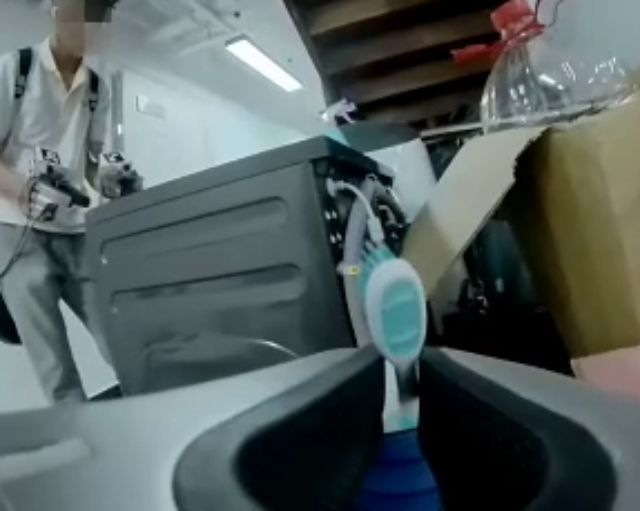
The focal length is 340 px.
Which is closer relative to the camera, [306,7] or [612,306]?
[612,306]

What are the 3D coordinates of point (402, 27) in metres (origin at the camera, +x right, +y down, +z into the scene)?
(0.414, -1.250, 1.556)

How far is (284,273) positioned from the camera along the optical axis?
0.469 meters

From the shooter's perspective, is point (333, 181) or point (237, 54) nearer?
point (333, 181)

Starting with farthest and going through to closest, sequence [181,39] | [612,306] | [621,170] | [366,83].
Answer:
1. [181,39]
2. [366,83]
3. [612,306]
4. [621,170]

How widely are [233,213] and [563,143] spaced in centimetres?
41.7

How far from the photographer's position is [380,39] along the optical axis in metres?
1.620

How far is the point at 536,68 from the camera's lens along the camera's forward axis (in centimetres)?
32.7

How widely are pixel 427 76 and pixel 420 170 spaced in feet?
3.399

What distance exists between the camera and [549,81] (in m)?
0.311

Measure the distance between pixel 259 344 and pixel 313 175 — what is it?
0.833ft

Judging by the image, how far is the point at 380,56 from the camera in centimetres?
164.8

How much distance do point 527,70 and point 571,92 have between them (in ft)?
0.234

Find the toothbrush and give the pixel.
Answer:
(391, 335)

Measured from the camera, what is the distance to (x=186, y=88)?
2580mm

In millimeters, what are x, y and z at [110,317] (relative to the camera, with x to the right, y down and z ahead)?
(-394, 126, 624)

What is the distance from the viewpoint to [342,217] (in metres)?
0.472

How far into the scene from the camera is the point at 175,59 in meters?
2.453
